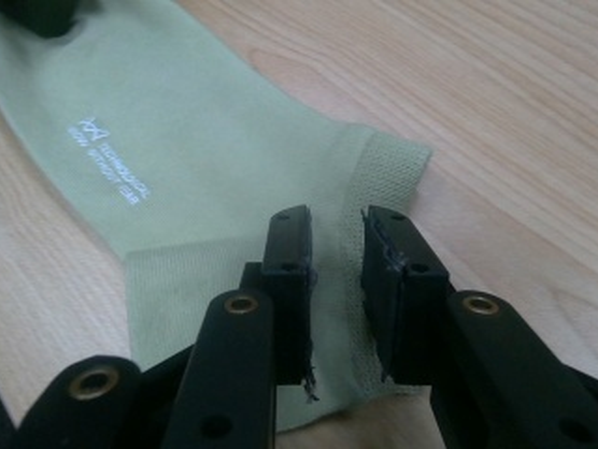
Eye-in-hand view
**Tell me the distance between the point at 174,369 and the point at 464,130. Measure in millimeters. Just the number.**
115

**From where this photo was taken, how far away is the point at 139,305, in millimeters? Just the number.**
99

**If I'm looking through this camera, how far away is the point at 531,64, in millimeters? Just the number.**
144

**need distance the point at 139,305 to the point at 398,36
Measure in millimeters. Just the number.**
131

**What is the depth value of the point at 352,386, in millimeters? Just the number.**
89

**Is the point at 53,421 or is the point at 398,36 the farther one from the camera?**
point at 398,36

